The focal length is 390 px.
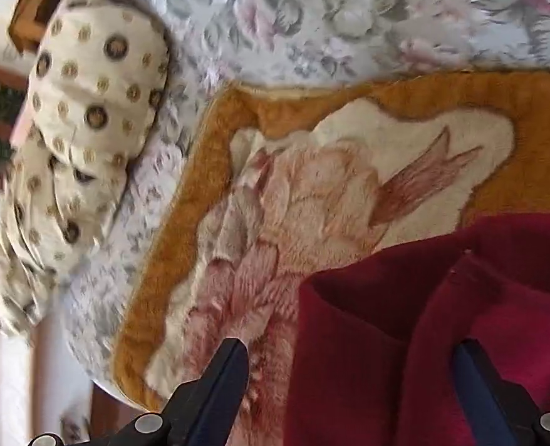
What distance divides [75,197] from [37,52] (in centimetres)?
21.6

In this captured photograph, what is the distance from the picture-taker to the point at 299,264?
1.067 feet

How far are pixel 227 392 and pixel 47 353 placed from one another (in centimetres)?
232.0

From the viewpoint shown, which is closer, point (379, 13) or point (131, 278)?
point (379, 13)

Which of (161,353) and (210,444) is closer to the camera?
(210,444)

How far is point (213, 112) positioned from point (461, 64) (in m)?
0.349

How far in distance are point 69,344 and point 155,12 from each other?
21.91 inches

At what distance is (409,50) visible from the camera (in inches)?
10.78

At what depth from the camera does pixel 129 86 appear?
48.4 cm

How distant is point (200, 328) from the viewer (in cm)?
43.7

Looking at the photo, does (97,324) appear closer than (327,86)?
No

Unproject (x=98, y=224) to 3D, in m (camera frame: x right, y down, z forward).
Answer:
(-0.265, -0.002, 0.537)

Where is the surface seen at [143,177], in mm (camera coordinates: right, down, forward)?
(-196, -68, 550)

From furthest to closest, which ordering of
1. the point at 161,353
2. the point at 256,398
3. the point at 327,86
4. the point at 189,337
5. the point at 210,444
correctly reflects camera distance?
the point at 161,353
the point at 189,337
the point at 327,86
the point at 256,398
the point at 210,444

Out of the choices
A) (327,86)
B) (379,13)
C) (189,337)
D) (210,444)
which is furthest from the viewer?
(189,337)

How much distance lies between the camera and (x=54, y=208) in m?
0.487

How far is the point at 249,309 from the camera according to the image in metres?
0.357

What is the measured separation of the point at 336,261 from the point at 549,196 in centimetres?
16.2

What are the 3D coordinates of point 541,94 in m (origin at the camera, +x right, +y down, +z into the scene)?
(0.166, -0.088, 0.195)

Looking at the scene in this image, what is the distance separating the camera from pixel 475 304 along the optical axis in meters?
0.107

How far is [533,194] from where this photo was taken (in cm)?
18.6

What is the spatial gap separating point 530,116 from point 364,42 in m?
0.157

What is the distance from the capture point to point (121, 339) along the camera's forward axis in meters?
0.515
